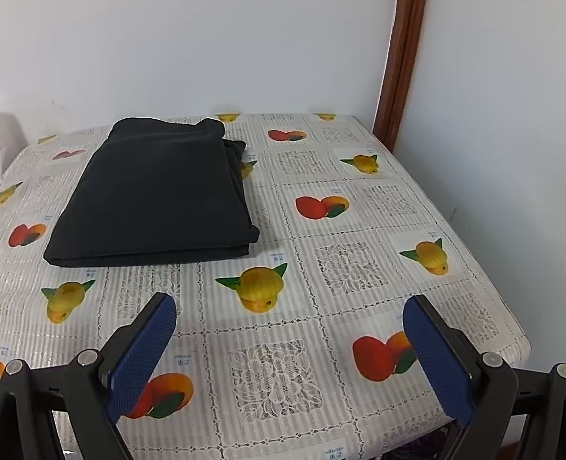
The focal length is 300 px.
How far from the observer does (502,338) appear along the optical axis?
0.884 ft

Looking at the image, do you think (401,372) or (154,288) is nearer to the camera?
(401,372)

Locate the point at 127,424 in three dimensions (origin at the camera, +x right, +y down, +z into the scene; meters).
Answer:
(-0.135, 0.171, 0.189)

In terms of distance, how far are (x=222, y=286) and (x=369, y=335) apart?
167 mm

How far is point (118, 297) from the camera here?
11.33 inches

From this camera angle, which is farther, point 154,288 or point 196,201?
point 196,201

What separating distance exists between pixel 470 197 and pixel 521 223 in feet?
0.443

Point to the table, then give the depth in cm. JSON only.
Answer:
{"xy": [331, 272], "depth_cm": 34.9}

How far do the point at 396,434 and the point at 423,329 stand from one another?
19.8cm

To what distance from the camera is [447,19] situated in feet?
1.414

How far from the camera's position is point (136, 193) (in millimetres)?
351

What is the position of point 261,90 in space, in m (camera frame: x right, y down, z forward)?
(-0.051, -0.327, 0.640)

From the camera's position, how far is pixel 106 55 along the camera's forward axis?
19.02 inches

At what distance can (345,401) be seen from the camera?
23.3 centimetres

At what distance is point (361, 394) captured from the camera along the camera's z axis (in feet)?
0.779

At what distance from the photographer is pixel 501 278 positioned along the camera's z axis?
43.2 cm

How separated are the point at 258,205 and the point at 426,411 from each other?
343mm

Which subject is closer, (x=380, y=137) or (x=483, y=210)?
(x=483, y=210)
